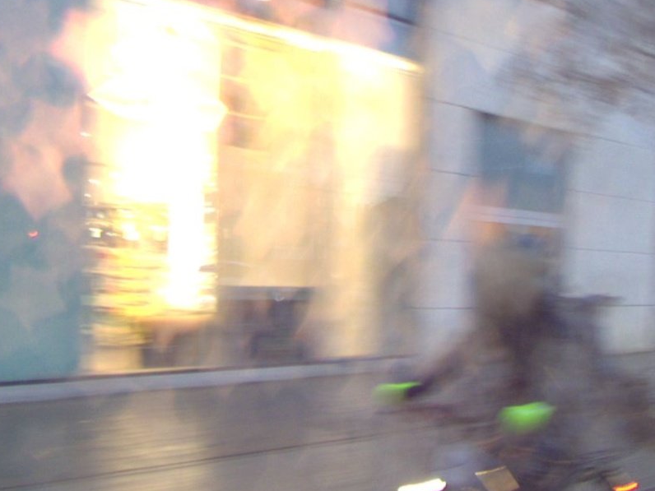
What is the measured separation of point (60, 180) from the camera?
800 centimetres

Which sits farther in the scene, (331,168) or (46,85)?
(331,168)

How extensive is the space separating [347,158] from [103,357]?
6302 mm

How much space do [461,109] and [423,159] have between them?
903 millimetres

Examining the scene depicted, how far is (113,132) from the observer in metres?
8.41

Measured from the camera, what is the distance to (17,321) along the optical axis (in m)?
7.75

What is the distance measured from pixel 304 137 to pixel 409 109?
252 cm

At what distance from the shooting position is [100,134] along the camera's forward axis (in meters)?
8.25

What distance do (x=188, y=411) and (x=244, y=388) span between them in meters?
1.39

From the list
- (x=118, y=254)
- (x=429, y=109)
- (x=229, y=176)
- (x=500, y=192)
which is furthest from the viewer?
(x=500, y=192)

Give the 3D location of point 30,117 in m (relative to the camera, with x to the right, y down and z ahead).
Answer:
(-2.84, -1.18, 7.83)

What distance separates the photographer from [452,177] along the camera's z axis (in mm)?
11371

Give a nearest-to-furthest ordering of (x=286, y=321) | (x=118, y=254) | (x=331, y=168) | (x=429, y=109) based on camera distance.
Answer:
(x=118, y=254) → (x=331, y=168) → (x=429, y=109) → (x=286, y=321)

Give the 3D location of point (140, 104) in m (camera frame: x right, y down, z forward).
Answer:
(-1.93, -1.40, 8.47)

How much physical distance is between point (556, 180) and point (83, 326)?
811cm

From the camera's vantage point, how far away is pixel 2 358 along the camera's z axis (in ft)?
24.9

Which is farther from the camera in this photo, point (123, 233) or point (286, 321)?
point (286, 321)

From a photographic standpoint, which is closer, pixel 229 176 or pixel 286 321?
pixel 229 176

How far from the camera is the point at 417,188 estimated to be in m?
11.3

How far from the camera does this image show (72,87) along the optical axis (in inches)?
319

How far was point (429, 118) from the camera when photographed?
11220mm

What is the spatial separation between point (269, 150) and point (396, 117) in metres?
3.91

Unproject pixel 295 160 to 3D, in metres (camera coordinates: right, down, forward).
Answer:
(-0.54, -1.40, 14.15)
